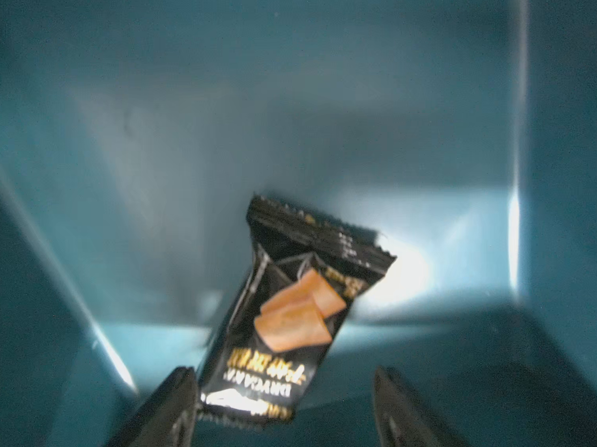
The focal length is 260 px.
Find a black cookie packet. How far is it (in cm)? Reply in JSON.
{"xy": [313, 268], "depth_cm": 9.9}
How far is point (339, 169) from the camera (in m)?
0.094
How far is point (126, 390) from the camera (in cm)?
12.8
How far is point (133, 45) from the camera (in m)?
0.083
